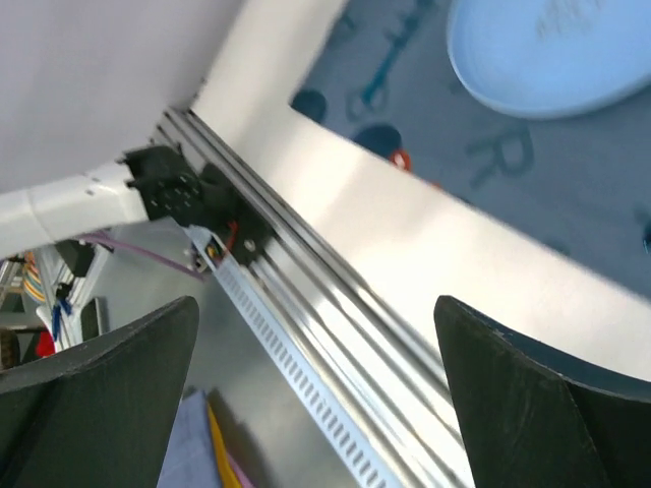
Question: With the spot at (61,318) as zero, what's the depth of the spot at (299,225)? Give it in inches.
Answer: Approximately -15.6 in

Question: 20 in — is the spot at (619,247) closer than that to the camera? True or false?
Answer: True

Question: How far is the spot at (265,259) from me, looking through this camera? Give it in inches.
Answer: Approximately 20.8 in

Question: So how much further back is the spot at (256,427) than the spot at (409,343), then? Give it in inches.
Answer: Approximately 4.1 in

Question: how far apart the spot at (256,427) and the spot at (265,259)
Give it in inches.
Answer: Approximately 8.3 in

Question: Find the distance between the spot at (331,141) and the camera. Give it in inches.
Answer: Approximately 19.2 in

